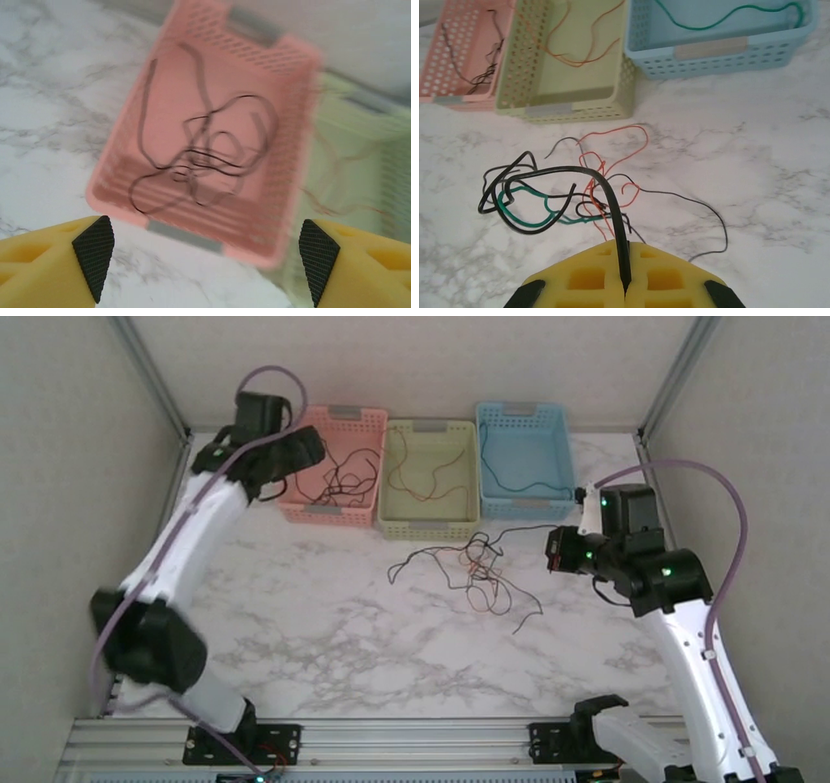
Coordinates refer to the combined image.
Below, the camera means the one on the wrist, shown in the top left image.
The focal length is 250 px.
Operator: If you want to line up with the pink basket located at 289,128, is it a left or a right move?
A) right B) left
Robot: A
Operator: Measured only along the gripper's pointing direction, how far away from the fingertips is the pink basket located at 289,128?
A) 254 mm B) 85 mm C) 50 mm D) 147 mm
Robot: A
